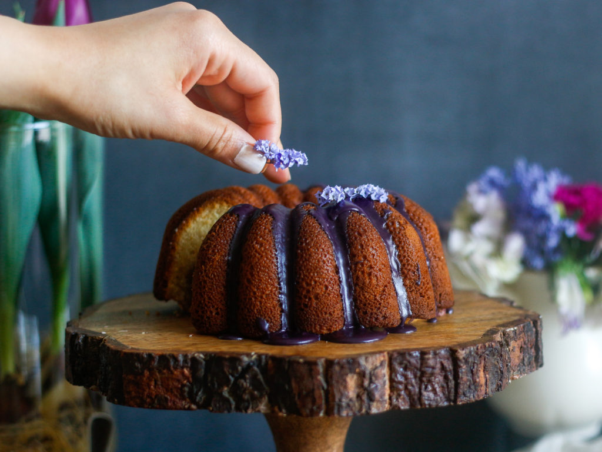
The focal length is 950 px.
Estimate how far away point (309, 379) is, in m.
0.569
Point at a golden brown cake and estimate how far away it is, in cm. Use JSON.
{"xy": [301, 264], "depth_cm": 63.5}
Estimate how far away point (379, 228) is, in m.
0.664
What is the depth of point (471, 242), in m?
0.912
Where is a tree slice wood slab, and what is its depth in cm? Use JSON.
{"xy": [300, 374], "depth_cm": 56.9}
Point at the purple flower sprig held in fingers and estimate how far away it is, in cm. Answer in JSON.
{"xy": [280, 155], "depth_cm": 67.7}
